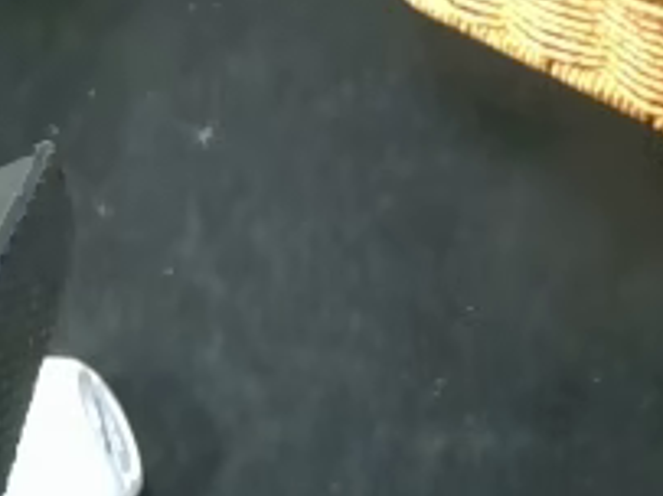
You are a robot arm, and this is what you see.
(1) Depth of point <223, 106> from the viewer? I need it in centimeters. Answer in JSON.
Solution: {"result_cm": 32.0}
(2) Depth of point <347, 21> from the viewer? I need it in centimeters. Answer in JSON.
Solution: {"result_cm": 32.1}
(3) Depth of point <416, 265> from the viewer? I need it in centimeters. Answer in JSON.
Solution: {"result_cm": 28.1}
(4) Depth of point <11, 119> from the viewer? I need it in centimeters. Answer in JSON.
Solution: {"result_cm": 34.1}
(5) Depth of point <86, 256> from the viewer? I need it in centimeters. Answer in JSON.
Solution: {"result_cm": 31.1}
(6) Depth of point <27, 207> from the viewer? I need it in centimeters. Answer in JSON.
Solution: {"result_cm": 11.4}
